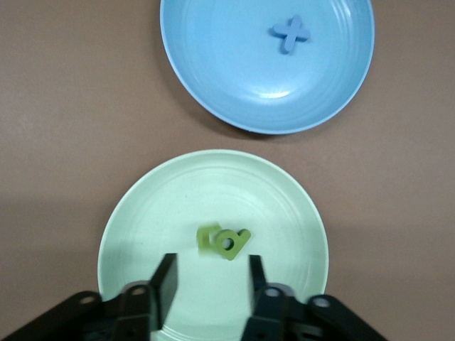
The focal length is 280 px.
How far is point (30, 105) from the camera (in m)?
0.24
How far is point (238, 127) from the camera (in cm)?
26.6
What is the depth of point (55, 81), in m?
0.24
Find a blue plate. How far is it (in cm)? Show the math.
Pixel: (274, 67)
Opposite edges: (173, 67), (368, 67)
Apparent span = 368 − 173 = 195 px
Real span ≈ 18.3 cm
Distance from the camera = focal length × real span ÷ apparent span = 280 × 18.3 ÷ 195 = 26.3 cm
